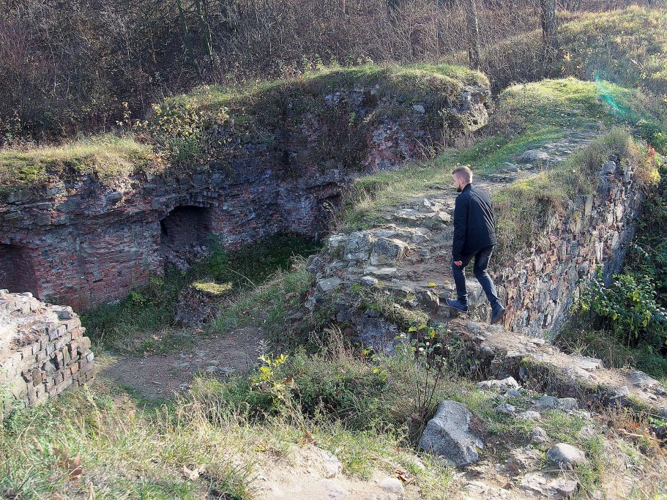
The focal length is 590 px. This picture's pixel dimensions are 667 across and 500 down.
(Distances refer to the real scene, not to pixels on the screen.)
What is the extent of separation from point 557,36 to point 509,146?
7.59m

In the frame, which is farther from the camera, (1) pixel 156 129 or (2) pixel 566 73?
(2) pixel 566 73

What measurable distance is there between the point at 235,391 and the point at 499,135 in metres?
7.06

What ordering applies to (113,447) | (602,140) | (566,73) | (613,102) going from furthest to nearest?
(566,73) > (613,102) > (602,140) > (113,447)

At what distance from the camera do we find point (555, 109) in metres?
10.8

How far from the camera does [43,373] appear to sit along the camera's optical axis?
547 centimetres

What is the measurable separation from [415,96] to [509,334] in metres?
7.15

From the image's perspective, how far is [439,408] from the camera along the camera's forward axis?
399 cm

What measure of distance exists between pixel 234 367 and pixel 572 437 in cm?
366

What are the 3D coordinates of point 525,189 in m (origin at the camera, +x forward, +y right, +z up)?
(7.35, 2.39, 0.76)

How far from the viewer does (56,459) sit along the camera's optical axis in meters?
2.92

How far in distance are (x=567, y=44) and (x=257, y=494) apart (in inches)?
594

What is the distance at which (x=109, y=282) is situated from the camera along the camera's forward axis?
10038mm

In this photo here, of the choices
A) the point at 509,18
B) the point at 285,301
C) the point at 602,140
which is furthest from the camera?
the point at 509,18

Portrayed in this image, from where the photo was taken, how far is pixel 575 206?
7546mm

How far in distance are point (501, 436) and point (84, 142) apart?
9824 mm

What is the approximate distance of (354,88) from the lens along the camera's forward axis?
12.2 m

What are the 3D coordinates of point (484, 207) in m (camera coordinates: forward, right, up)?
(5.35, 1.37, 0.39)

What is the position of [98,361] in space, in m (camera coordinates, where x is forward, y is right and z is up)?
(6.73, -2.71, -1.28)

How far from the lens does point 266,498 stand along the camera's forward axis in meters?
3.11

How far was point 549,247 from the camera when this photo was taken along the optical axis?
706 cm

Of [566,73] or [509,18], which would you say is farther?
[509,18]

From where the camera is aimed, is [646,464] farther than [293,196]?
No
